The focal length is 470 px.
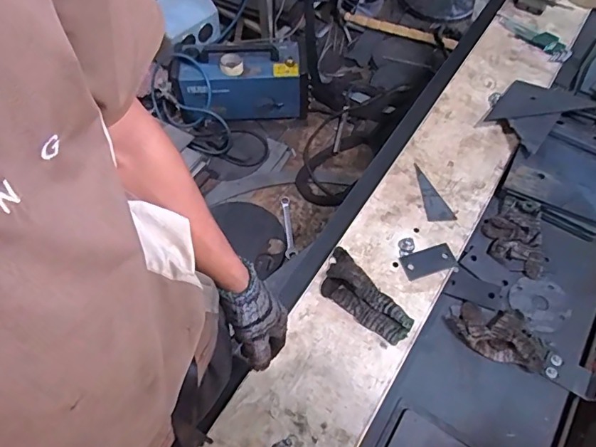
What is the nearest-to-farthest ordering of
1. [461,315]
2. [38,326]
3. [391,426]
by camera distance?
1. [38,326]
2. [391,426]
3. [461,315]

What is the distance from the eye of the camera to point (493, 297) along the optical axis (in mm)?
864

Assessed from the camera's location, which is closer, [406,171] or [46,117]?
[46,117]

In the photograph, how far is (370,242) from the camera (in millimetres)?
921

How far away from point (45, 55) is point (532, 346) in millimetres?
836

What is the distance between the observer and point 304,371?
0.790 meters

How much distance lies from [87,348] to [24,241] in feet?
0.329

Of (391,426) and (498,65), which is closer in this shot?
(391,426)

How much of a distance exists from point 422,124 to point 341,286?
454 mm

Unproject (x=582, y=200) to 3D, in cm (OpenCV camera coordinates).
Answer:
(56.0, -4.6, 92.4)

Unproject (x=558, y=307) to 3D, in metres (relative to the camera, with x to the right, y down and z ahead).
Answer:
(0.479, 0.154, 0.863)

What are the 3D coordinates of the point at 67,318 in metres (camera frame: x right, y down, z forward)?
(-0.143, 0.059, 0.291)

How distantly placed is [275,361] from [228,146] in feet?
5.083

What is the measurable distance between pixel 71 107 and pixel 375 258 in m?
0.708

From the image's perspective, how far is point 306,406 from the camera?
2.503 ft

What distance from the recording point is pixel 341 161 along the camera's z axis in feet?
7.096

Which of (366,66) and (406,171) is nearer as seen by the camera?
(406,171)

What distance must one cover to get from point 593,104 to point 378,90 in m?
1.340

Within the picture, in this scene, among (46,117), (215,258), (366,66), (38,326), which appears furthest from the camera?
(366,66)

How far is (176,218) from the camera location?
457mm

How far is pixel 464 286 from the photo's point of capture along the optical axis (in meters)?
0.883

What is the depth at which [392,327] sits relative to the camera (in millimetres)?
811

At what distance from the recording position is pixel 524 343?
807 millimetres
